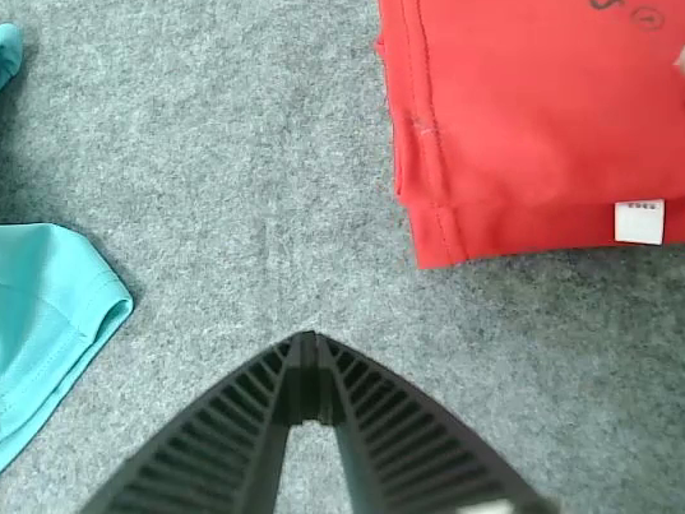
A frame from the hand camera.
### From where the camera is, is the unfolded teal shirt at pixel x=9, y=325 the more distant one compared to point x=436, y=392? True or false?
True

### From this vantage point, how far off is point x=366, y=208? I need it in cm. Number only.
24.2

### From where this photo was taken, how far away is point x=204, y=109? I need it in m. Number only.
0.269

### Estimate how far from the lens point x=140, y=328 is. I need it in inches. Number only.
10.2

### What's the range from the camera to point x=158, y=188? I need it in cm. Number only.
26.8

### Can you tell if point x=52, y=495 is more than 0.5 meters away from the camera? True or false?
False

